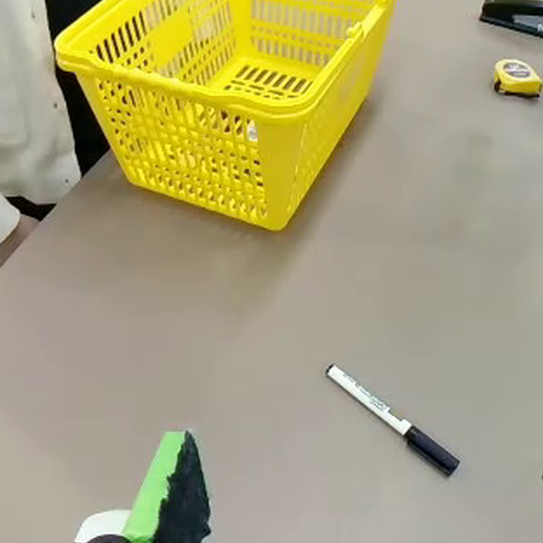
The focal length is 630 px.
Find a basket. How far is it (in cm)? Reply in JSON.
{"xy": [225, 25], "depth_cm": 77.2}
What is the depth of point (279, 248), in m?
0.625
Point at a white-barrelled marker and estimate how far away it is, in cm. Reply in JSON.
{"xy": [434, 455], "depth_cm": 48.4}
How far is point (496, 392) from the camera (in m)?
0.535
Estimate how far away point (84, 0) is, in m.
0.658
